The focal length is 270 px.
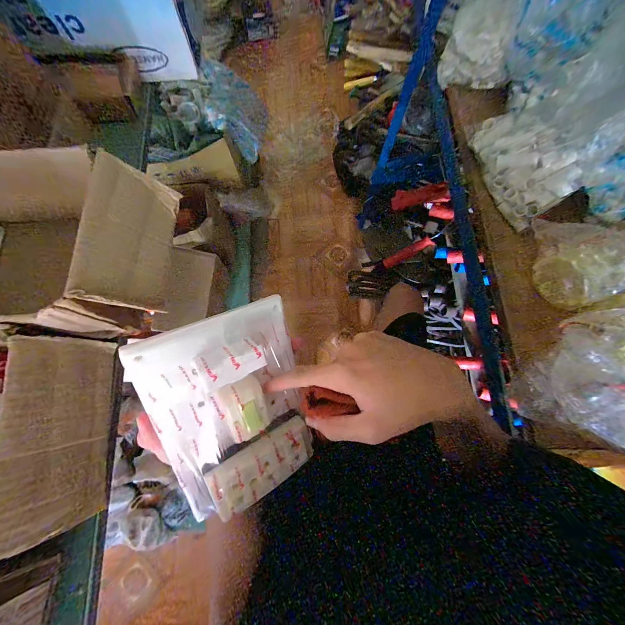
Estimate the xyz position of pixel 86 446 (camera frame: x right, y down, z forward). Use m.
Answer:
(-0.266, 0.158, 0.316)

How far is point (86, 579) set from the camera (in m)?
0.337

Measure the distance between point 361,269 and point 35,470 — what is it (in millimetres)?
985

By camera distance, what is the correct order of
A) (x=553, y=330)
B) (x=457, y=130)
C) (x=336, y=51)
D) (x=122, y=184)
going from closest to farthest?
1. (x=122, y=184)
2. (x=553, y=330)
3. (x=457, y=130)
4. (x=336, y=51)

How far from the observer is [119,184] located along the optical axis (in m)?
0.343

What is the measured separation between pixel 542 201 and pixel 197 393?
1.794 feet

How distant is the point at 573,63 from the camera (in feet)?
1.304

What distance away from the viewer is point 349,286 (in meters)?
1.133

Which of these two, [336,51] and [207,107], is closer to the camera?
[207,107]

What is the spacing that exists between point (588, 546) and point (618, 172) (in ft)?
1.548

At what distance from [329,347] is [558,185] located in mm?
917

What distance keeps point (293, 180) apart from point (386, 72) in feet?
1.990

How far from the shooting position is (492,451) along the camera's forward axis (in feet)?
0.965

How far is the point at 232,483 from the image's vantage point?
0.234 m

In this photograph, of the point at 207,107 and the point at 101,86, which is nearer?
the point at 101,86

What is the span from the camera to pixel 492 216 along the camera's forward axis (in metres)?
0.485

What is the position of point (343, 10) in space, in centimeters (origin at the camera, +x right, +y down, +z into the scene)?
(15.1, -149.2, 132.6)

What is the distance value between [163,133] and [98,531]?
96.9 cm

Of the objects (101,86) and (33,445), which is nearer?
(33,445)

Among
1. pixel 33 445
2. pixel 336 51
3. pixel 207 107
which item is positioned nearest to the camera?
pixel 33 445

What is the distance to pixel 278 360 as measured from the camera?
0.854 feet

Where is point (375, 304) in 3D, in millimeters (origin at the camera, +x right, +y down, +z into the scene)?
(254, -33, 1084)

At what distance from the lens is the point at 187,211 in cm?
92.0
